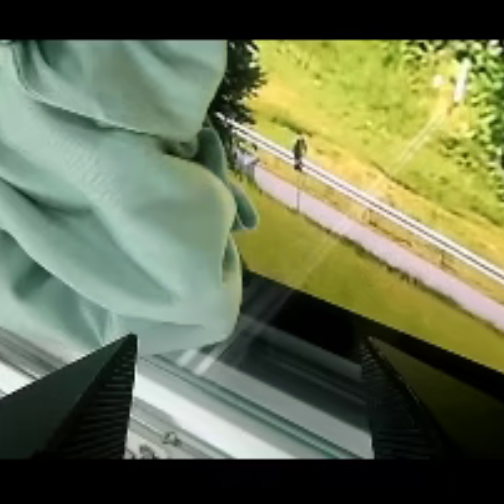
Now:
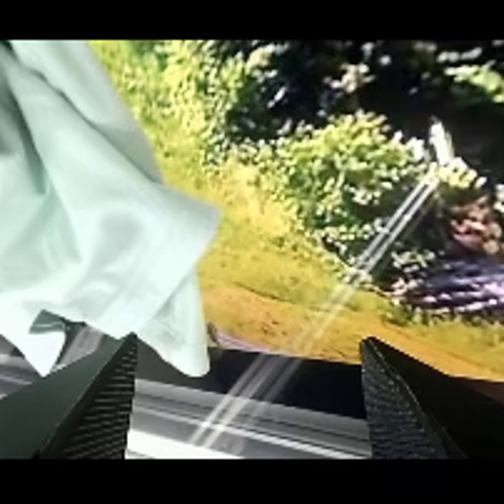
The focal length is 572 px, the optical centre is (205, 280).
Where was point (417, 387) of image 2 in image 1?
on the gripper
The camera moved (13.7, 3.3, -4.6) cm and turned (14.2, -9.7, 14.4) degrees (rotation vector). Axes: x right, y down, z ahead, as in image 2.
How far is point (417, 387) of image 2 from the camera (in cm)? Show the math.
Same point in image 1: it moves with the camera, so can't triangulate
Depth by eye: about 14.2 cm
